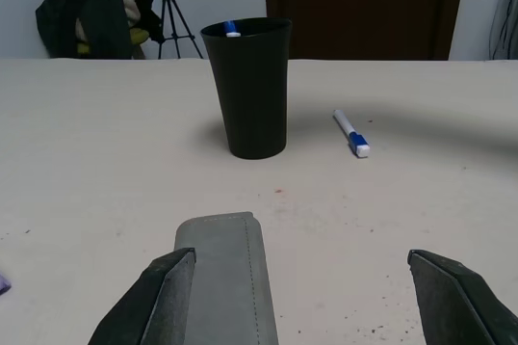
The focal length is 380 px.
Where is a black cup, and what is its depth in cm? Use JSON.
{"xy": [249, 63], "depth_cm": 30.8}
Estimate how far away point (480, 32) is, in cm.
171.7
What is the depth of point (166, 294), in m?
0.094
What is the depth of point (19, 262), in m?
0.275
